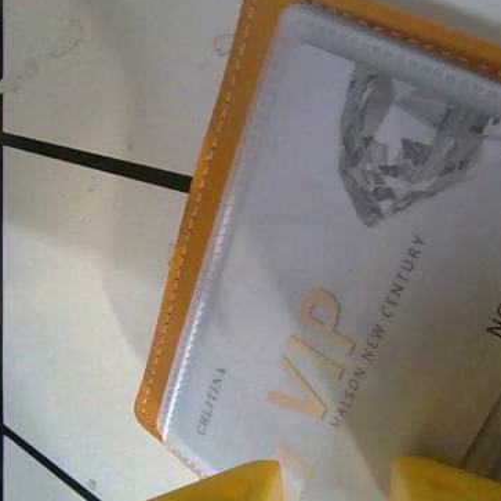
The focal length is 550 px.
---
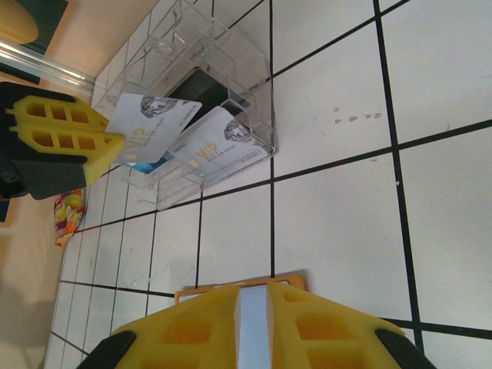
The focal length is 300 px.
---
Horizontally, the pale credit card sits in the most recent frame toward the left.
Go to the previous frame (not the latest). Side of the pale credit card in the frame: right.
